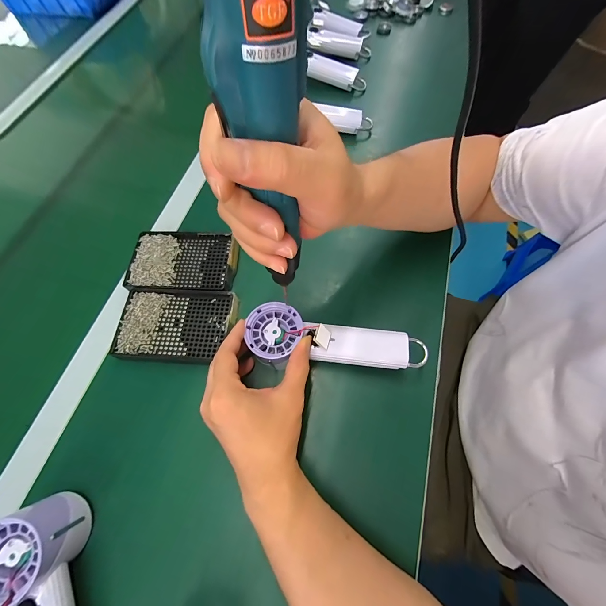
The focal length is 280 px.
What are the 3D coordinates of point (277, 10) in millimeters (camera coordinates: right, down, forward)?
(-9, -106, 102)

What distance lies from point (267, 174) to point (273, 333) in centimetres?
19.7

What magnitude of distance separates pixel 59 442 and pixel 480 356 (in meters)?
0.521

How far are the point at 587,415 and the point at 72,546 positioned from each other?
0.486 m

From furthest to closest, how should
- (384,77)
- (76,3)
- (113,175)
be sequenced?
(76,3), (384,77), (113,175)

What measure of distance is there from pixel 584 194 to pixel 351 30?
24.31 inches

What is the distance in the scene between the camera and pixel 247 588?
0.289 m

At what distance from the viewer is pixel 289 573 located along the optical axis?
0.212 meters

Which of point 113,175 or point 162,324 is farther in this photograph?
point 113,175

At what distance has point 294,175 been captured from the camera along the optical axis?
13.9cm

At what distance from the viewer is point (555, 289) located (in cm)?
29.1

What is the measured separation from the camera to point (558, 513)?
0.258 m

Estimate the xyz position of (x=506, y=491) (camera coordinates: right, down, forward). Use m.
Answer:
(0.224, 0.207, 0.310)

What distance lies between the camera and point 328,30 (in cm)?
57.9

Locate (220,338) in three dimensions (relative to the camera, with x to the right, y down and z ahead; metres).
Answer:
(-0.100, 0.043, 0.343)

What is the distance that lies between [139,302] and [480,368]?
18.31 inches

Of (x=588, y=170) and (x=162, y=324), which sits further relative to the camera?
(x=162, y=324)

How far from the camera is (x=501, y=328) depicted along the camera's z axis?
37.4cm

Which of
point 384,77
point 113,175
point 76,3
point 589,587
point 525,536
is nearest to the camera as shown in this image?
point 589,587

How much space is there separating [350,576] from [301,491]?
65mm

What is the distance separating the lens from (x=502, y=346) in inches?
14.37

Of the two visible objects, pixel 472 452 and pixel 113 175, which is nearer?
pixel 472 452

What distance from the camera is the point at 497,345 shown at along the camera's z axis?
0.374m
